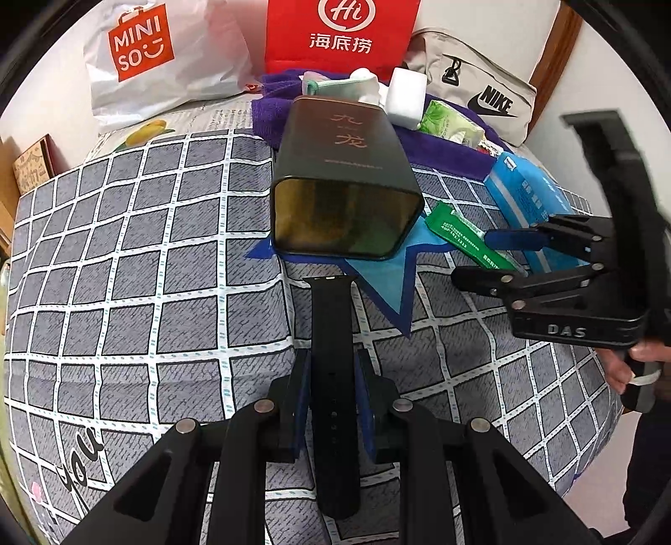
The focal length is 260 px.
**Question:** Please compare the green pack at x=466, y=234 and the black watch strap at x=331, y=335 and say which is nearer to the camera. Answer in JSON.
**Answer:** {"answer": "black watch strap"}

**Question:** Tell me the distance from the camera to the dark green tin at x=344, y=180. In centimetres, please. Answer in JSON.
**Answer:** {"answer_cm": 11.2}

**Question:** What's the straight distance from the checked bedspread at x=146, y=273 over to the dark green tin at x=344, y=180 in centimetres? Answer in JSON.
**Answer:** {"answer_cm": 13.5}

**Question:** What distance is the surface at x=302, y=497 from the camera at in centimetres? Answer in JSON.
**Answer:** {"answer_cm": 9.3}

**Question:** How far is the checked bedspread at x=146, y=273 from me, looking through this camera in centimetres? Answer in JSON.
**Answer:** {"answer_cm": 13.7}

